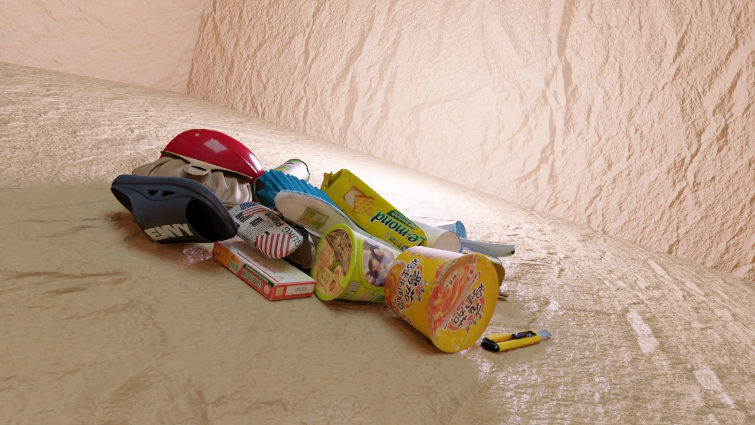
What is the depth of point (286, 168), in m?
1.131
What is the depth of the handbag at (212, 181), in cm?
95.9
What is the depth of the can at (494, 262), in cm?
110.9
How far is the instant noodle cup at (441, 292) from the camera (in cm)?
76.0
